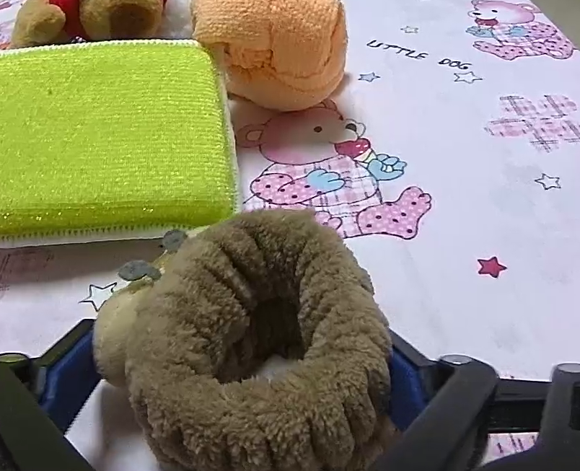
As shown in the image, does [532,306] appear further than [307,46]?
No

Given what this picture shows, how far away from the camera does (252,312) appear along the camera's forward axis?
12.8 cm

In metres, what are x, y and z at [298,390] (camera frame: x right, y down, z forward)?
(0.002, 0.031, 0.104)

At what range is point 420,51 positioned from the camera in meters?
0.301

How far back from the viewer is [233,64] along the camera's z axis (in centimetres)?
23.1

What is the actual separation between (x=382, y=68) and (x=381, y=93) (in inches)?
1.12

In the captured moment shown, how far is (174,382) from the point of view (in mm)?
104

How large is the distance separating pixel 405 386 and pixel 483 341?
0.215ft

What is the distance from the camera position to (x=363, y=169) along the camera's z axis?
8.91 inches

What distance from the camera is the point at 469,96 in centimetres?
26.0

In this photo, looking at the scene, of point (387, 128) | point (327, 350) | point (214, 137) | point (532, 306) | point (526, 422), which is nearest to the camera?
point (526, 422)

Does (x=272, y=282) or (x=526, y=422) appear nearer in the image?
(x=526, y=422)

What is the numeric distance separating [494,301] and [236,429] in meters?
0.108

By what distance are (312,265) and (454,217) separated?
0.096 m

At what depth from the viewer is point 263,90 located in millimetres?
240

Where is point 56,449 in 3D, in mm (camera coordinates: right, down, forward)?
(-31, 29, 63)

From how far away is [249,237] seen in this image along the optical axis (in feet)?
0.415
